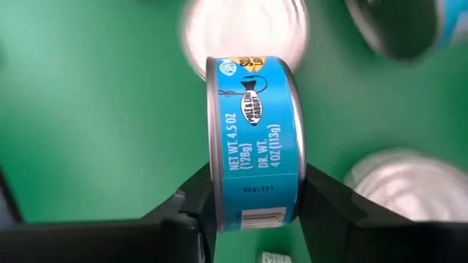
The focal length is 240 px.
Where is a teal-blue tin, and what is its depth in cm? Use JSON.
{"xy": [252, 139], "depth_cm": 8.5}
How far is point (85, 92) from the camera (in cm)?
24.4
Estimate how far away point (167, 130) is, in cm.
23.0
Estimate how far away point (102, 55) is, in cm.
23.3
